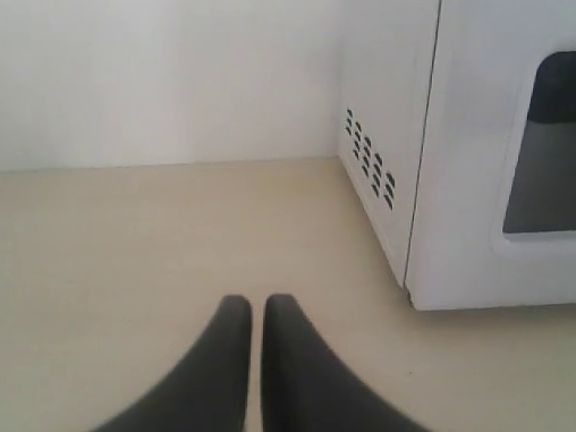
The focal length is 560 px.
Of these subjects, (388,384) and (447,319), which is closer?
(388,384)

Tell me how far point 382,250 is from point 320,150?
0.216 m

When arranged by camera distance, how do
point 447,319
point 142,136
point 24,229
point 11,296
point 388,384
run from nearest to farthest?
point 388,384 < point 447,319 < point 11,296 < point 24,229 < point 142,136

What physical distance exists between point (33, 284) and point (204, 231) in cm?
15.6

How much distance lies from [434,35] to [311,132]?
12.65 inches

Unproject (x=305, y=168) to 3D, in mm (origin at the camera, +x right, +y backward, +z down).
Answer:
(20, -645, -55)

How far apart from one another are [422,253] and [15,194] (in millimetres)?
469

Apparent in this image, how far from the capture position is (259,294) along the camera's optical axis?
43.8 cm

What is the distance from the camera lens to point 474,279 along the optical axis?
1.257 ft

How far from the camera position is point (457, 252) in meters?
0.372

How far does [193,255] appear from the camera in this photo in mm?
495

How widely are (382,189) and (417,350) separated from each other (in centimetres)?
13.8

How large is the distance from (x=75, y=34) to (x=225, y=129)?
0.186m

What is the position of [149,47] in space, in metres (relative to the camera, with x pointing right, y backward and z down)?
(-0.147, -0.585, -0.179)

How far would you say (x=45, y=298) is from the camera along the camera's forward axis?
1.467 feet

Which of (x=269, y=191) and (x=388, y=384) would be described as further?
(x=269, y=191)

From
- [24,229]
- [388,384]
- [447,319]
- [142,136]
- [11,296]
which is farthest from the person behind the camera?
[142,136]

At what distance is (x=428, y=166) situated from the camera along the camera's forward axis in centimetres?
35.8

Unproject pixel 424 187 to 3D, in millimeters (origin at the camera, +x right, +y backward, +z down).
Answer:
(88, -365, -18)

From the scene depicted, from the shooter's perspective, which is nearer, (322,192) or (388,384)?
(388,384)

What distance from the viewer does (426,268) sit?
37.5 cm

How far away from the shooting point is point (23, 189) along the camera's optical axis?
2.062 ft

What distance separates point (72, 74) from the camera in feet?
1.942
